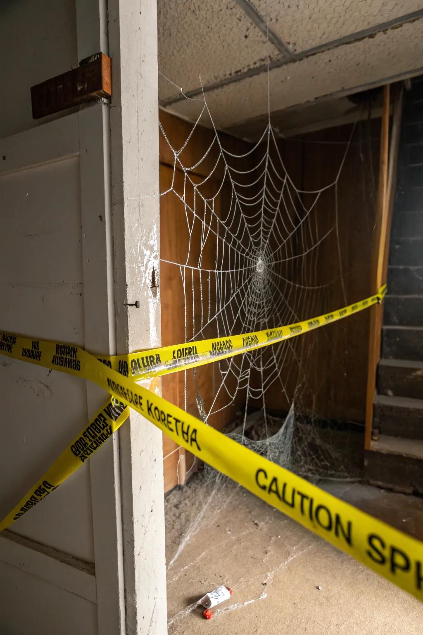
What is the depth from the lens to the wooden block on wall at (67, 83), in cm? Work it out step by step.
Edge pixels: (30, 97), (111, 73)
Real size parallel to the image plane ≈ 20.9 cm
Size in pixels = √((111 − 30)² + (97 − 73)²) = 84 px
Focal length ≈ 400 px
Depth = focal length × real size ÷ size in pixels = 400 × 20.9 ÷ 84 = 99.5 cm
